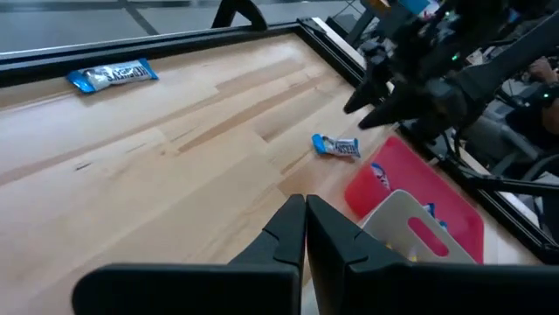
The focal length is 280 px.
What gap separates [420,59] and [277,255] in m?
0.35

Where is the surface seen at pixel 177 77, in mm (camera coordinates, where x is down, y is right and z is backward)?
(-110, -139, -378)

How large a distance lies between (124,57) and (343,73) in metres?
0.45

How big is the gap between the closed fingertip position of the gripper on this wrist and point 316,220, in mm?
27

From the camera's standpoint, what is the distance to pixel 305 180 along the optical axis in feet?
1.25

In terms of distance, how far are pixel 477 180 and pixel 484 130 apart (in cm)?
150.7

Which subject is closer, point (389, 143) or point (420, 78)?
point (420, 78)

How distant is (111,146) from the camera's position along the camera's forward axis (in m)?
0.28

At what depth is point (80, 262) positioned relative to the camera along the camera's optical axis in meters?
0.21

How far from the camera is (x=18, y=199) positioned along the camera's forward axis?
0.709 ft

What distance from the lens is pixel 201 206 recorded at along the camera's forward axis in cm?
28.7

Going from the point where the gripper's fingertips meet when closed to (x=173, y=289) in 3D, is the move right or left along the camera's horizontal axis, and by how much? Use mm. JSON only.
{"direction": "left", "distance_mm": 24}

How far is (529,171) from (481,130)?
14.70 inches

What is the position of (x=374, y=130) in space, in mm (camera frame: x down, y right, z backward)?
(-57, 182, -554)

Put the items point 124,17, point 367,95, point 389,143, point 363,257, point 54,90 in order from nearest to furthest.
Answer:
point 363,257 < point 54,90 < point 367,95 < point 389,143 < point 124,17

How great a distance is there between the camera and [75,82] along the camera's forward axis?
0.954 ft

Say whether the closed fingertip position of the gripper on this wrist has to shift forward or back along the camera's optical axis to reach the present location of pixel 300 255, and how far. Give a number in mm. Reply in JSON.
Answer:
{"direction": "back", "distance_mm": 47}

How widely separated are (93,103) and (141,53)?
98 millimetres

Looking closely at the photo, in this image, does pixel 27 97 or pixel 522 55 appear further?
pixel 522 55

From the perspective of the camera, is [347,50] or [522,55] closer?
[522,55]

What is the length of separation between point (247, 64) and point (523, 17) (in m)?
0.37

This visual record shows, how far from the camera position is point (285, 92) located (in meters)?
0.48

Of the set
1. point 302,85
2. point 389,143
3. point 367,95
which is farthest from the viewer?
point 302,85

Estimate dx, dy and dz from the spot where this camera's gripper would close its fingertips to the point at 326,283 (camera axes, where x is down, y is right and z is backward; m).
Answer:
(0.014, 0.002, 0.034)

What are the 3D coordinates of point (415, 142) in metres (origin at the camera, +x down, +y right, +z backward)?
(-0.038, 0.286, -0.602)

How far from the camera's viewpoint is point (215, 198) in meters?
0.30

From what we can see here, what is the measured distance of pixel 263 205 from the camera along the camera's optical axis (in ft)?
1.06
